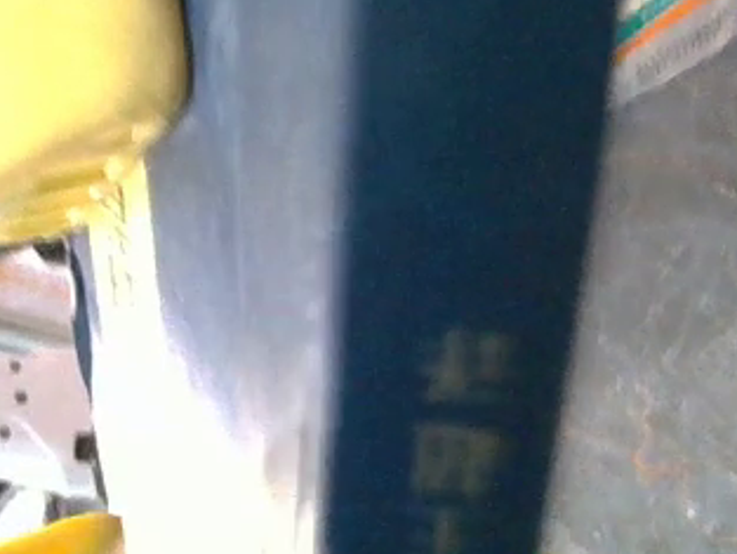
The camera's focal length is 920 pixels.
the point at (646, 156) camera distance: 41.4 cm
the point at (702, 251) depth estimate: 37.7 cm
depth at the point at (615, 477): 38.2 cm
